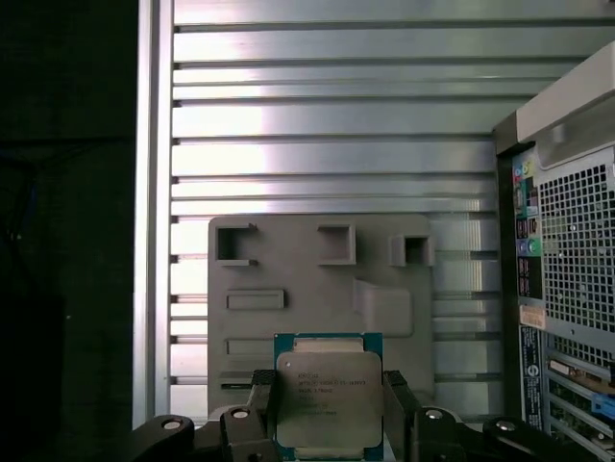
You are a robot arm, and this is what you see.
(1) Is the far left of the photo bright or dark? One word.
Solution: Dark
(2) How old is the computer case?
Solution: Can't tell from the photo.
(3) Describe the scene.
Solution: A black gripper holds a square processor chip with a metal lid and a blue-green edge above a grey molded tray with raised holders. The tray sits on a ridged, shiny metal surface. Part of a computer case with a perforated panel and colored ports is on the right, and the area on the left is dark.
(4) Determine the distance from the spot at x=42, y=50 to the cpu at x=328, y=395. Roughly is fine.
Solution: The actual distance between the spot at x=42, y=50 and the cpu at x=328, y=395 is close to 1558 mm.
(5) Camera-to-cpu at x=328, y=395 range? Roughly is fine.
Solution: From where the picture was taken, the cpu at x=328, y=395 is about 151 mm away.
